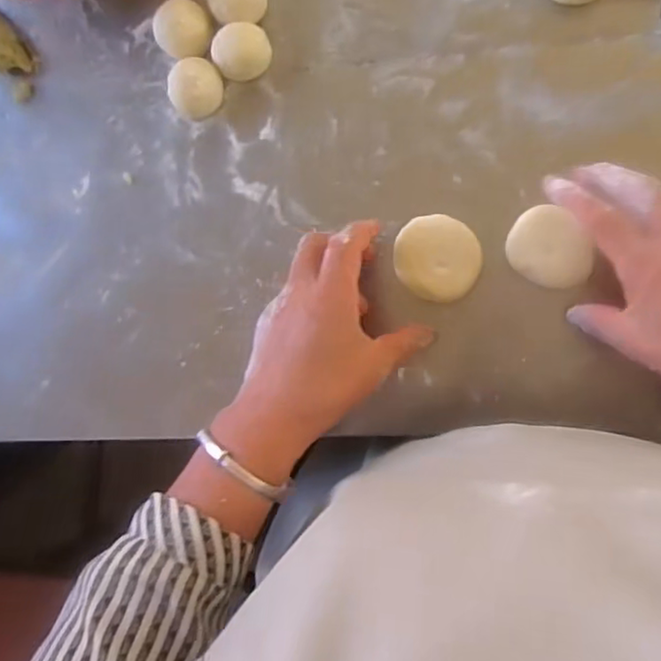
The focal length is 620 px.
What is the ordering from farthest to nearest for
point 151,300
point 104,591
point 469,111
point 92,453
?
point 92,453 > point 151,300 > point 469,111 > point 104,591

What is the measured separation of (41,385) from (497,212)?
15.12 inches

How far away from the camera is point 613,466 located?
0.292 metres

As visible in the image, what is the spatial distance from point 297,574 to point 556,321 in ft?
0.870

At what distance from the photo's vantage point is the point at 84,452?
48.94 inches

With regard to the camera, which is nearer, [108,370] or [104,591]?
[104,591]

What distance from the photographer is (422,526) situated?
0.911ft

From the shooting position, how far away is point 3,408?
1.723ft

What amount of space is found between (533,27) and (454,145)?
10.9 cm

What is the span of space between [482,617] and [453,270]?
0.869ft

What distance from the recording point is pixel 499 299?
18.01 inches

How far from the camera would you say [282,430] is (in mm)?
386

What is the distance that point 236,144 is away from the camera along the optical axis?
1.614 ft

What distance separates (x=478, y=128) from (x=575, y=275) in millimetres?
131

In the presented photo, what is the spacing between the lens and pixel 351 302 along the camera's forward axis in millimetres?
401

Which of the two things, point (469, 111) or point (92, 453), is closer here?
point (469, 111)

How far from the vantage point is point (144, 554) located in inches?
14.19

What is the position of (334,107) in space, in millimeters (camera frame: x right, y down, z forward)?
(4, -179, 472)

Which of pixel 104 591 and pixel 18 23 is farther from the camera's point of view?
pixel 18 23

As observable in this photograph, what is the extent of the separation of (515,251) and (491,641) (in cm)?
29.0

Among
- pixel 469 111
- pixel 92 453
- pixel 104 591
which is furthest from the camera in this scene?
pixel 92 453

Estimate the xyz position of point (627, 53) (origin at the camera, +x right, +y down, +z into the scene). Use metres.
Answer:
(0.223, -0.208, 0.427)

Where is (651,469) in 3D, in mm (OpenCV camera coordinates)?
(146, 60, 285)
